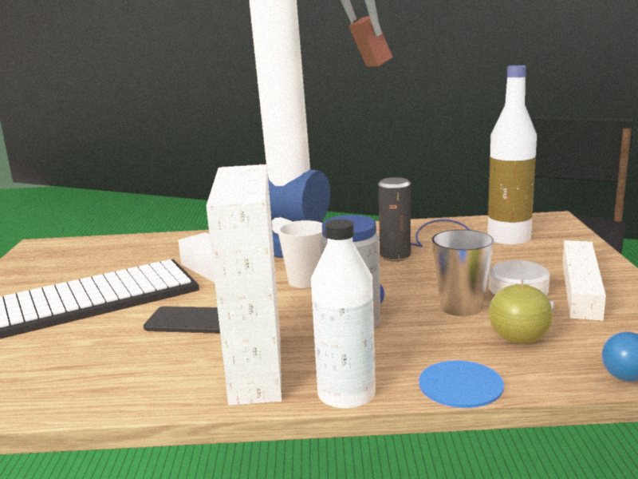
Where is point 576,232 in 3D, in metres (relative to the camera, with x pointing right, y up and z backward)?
(0.467, 0.012, -1.240)

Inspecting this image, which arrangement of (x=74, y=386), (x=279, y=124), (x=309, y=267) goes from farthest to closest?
(x=279, y=124) > (x=309, y=267) > (x=74, y=386)

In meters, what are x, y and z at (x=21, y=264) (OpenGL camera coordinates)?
(-0.536, -0.045, -1.228)

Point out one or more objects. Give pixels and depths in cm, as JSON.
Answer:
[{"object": "cup", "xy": [301, 251], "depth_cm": 103.6}, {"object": "coaster", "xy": [461, 384], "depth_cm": 77.6}, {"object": "can", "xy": [517, 273], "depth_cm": 98.9}, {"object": "bottle", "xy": [512, 166], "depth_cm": 115.5}]

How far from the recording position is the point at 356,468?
204.8cm

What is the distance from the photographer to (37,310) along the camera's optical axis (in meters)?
0.996

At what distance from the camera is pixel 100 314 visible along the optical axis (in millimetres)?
1008

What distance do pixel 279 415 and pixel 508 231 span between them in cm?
62.2

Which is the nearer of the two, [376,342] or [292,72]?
[376,342]

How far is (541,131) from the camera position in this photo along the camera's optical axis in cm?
267.0

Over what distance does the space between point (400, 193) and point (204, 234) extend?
351 mm

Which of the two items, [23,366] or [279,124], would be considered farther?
[279,124]

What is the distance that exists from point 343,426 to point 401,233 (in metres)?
0.457

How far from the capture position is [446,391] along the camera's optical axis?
763 millimetres

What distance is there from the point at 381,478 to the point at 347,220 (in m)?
1.474

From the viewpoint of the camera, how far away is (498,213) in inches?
46.99

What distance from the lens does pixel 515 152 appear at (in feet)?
3.760

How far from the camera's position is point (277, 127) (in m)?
1.133
